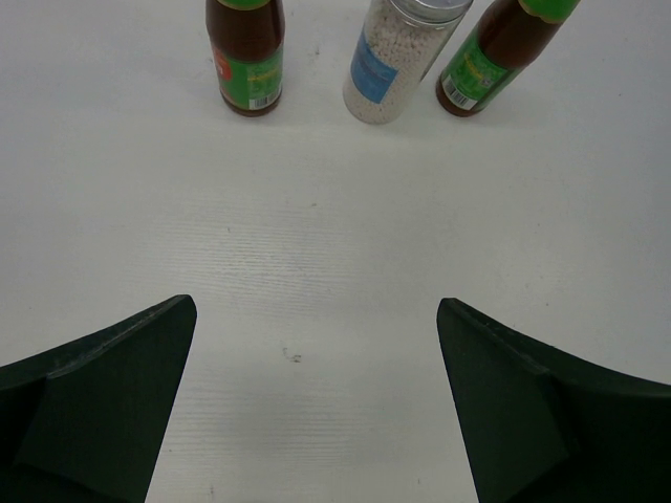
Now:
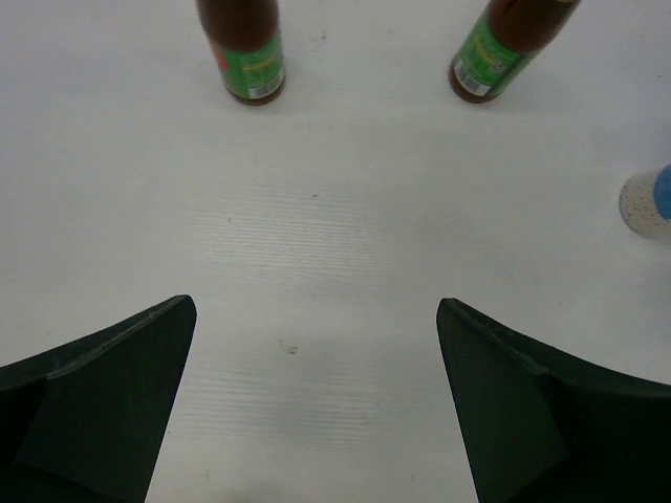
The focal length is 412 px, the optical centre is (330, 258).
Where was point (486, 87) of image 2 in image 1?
[473, 101]
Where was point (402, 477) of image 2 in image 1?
[408, 482]
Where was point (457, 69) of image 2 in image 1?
[445, 84]
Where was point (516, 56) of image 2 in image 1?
[504, 71]
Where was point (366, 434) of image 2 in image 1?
[371, 440]
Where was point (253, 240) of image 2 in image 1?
[253, 249]
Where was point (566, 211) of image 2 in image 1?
[550, 217]
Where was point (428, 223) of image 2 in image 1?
[423, 230]
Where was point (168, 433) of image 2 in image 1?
[168, 450]
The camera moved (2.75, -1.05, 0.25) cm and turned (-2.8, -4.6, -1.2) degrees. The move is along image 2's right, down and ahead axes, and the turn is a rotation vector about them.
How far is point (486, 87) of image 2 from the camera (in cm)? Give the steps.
Same point in image 1: (473, 101)
Lens distortion: small
With the camera's turn undone = (473, 101) rotated by (2.8, 4.6, 1.2) degrees = (518, 75)
Parallax in x = 518 - 486 = 32 px
Pixels from centre = 518 - 330 = 188 px
Depth = (focal length · move right - pixels from centre · move ahead) / parallax = (412 · 2.75 - 188 · 0.25) / 32 = (1133 - 47) / 32 = 1086 / 32 = 33.9 cm
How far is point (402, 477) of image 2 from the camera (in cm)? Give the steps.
Same point in image 1: (408, 482)
Lens distortion: small
With the camera's turn undone = (408, 482) rotated by (2.8, 4.6, 1.2) degrees = (436, 462)
Parallax in x = 436 - 402 = 34 px
Pixels from centre = 436 - 330 = 106 px
Depth = (focal length · move right - pixels from centre · move ahead) / parallax = (412 · 2.75 - 106 · 0.25) / 34 = (1133 - 26.5) / 34 = 1106.5 / 34 = 32.5 cm
